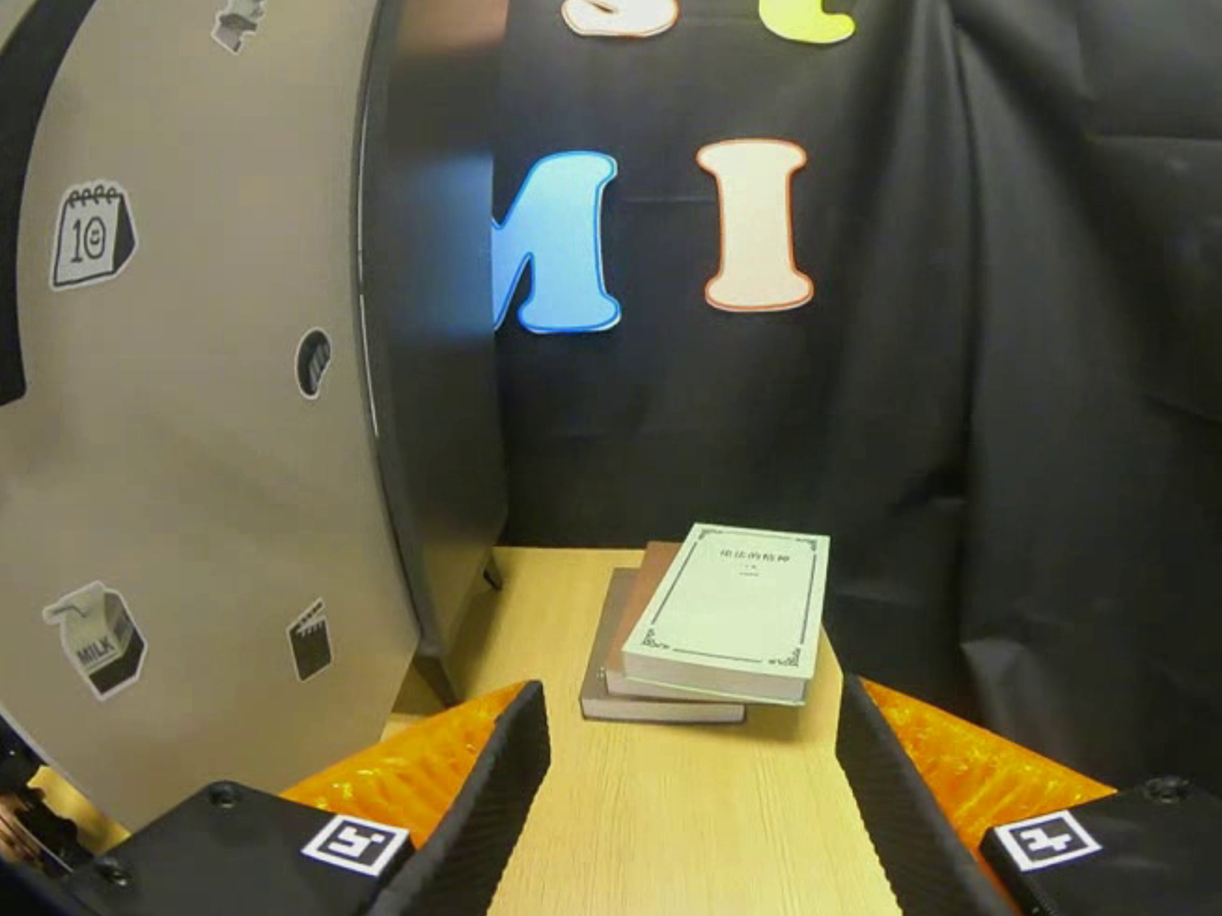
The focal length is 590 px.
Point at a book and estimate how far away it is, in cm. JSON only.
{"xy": [724, 640], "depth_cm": 49.1}
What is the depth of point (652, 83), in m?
0.72
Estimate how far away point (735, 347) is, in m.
0.82
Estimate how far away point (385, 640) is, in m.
0.38
